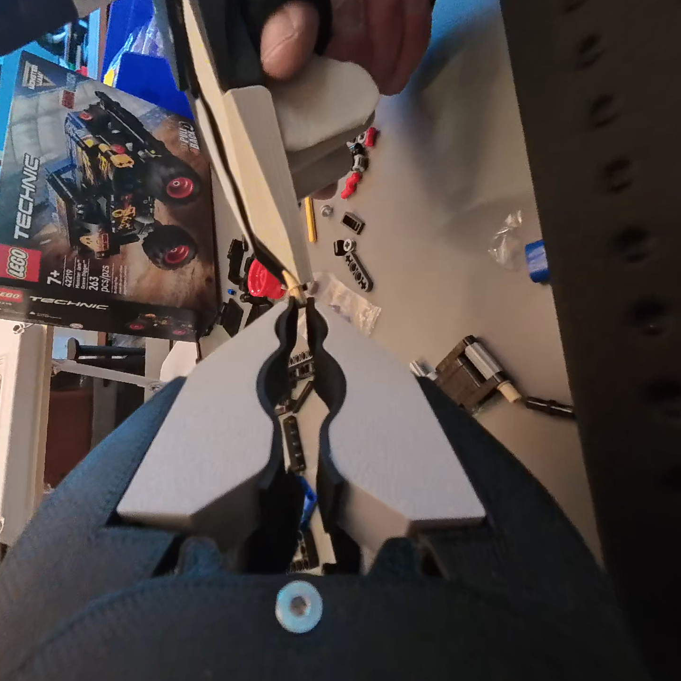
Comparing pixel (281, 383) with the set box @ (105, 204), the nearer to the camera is pixel (281, 383).
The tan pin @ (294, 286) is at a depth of 0.142 metres.
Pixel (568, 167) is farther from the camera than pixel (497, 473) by 0.061 metres.
